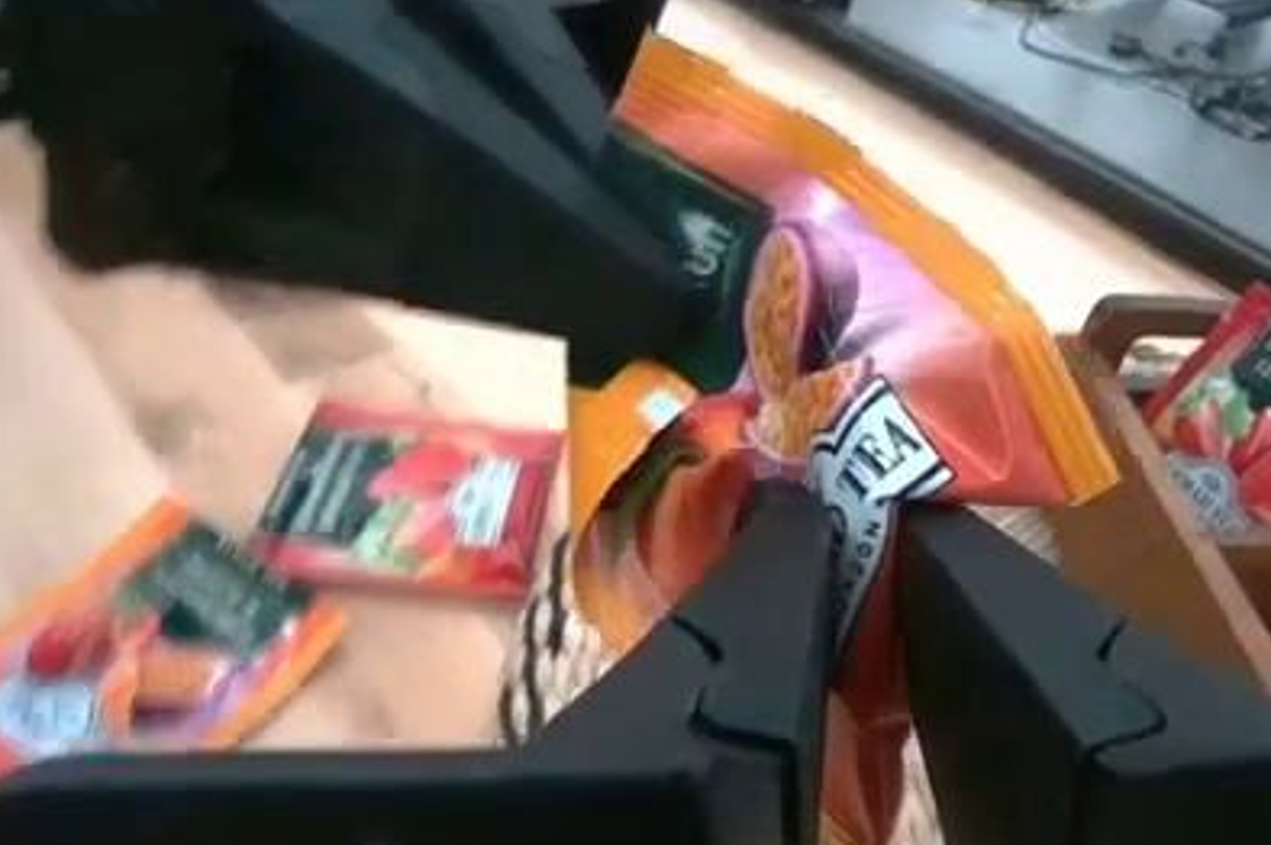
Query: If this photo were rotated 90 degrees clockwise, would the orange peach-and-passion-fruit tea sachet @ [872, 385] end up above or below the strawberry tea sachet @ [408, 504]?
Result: Below.
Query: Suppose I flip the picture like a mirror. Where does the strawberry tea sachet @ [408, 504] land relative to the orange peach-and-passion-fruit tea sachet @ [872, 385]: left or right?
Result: Right.
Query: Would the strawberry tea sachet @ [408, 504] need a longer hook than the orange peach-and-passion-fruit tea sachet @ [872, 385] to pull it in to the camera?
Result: Yes.
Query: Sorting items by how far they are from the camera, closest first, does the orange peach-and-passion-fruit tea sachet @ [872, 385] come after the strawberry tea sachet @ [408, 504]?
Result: No.
